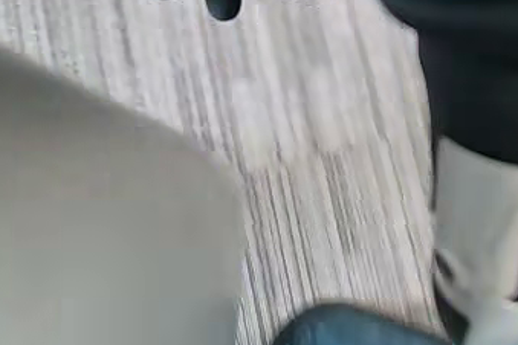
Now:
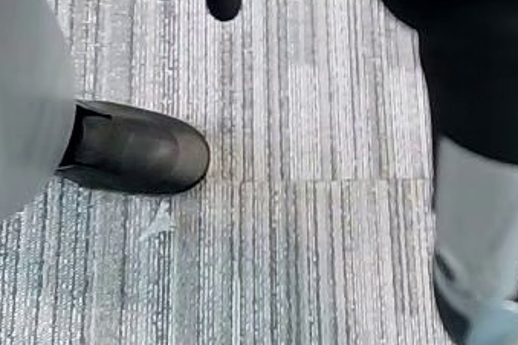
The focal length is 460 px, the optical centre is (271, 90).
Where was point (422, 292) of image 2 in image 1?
[360, 233]
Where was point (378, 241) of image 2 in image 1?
[321, 203]
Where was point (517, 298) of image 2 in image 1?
on the gripper
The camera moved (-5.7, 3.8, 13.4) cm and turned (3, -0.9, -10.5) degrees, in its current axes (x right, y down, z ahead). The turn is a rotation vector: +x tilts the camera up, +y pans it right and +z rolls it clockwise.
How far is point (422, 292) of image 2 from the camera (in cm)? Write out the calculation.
Same point in image 1: (360, 233)
Lens distortion: small
With the camera's turn undone = (360, 233) rotated by (-3, 0.9, 10.5) degrees = (339, 275)
Disparity in x = 339 - 422 = -83 px
Pixels from centre = 339 - 271 = 68 px
Depth = (focal length · move right - pixels from centre · move ahead) / disparity = (460 · (-5.7) - 68 · 13.4) / (-83) = (-2622 - 911.2) / (-83) = -3533.2 / (-83) = 42.6 cm
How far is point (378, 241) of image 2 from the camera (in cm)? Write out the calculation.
Same point in image 1: (321, 203)
Lens distortion: small
With the camera's turn undone = (321, 203) rotated by (-3, 0.9, 10.5) degrees = (305, 237)
Disparity in x = 305 - 378 = -73 px
Pixels from centre = 305 - 271 = 34 px
Depth = (focal length · move right - pixels from centre · move ahead) / disparity = (460 · (-5.7) - 34 · 13.4) / (-73) = (-2622 - 455.6) / (-73) = -3077.6 / (-73) = 42.2 cm
